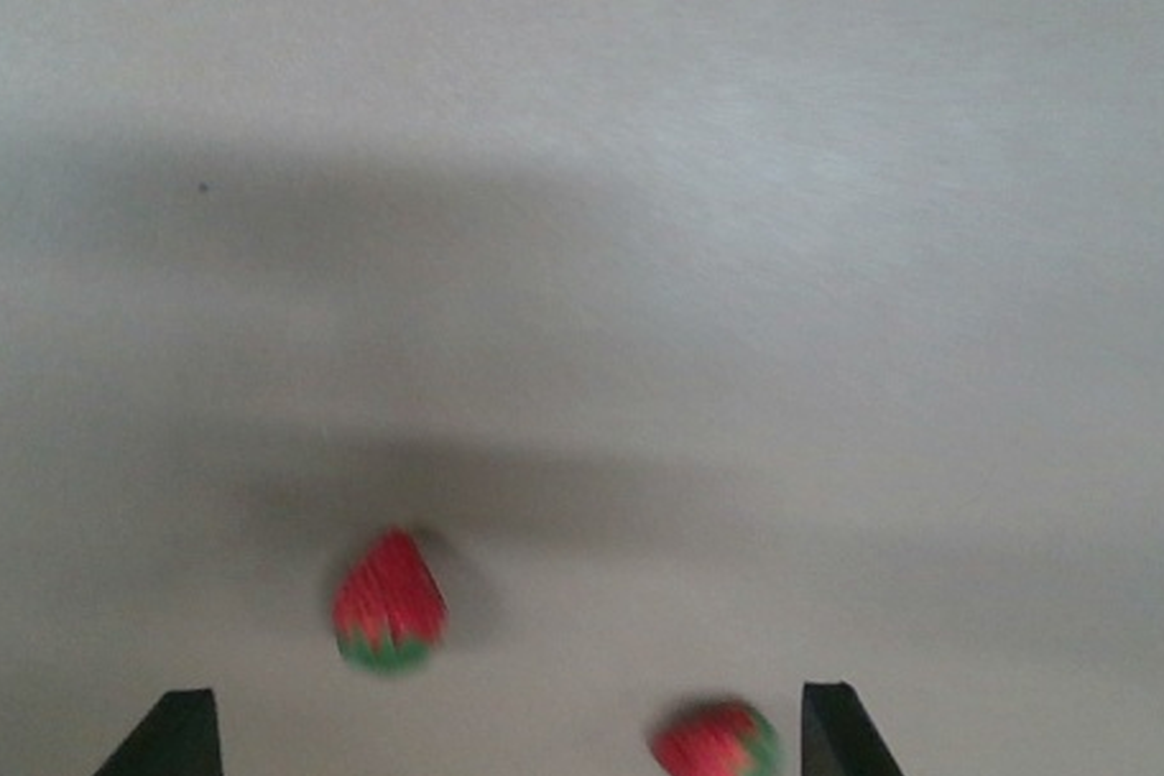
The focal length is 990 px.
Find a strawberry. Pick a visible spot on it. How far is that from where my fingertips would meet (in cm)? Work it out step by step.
Where the fingertips would meet: pixel (513, 708), depth ≈ 16.4 cm
Strawberry: pixel (386, 601), depth ≈ 27.0 cm
Forward = object depth - fingertip depth = 27.0 - 16.4 = 10.6 cm
Right of the fingertips ≈ -4.2 cm
Down from the fingertips ≈ 0.9 cm
Straight-line distance = √(forward² + right² + down²) = √(10.6² + (-4.2)² + 0.9²) = 11.4 cm
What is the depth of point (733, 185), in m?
0.274
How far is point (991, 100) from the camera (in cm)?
27.0
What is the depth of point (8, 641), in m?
0.294
